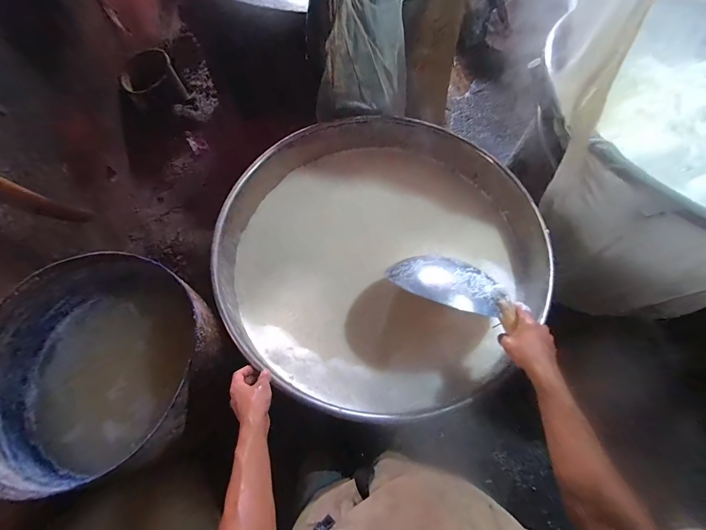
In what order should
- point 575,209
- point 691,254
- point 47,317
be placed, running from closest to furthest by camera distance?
1. point 691,254
2. point 575,209
3. point 47,317

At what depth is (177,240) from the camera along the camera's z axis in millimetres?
1654

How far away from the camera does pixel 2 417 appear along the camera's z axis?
82.7 cm

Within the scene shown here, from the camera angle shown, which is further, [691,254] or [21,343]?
[21,343]

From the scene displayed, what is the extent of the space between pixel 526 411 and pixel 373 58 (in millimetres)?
860

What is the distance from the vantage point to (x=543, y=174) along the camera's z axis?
3.089 feet

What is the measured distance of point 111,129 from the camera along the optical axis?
1.64 metres

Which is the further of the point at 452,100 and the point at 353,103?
the point at 452,100

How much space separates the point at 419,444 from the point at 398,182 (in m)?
0.73

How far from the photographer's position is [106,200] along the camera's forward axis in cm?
148.2

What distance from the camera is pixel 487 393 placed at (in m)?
0.59

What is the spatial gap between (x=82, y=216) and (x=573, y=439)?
1.69 meters

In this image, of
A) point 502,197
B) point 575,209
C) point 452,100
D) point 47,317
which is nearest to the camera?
point 575,209

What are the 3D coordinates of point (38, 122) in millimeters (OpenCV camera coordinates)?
(-1211, -548, 1232)

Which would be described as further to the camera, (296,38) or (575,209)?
(296,38)

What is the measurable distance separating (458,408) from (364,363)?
235 mm

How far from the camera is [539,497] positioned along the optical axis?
1.688ft

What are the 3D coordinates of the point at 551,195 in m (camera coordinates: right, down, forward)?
(0.503, -0.175, 0.812)

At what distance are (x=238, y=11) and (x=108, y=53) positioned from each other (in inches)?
40.81

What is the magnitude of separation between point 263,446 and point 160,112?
2033 millimetres

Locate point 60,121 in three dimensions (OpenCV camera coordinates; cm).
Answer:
(-122.3, -60.1, 133.9)

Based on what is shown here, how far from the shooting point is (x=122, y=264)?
117.3 centimetres

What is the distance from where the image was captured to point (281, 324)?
2.570 feet
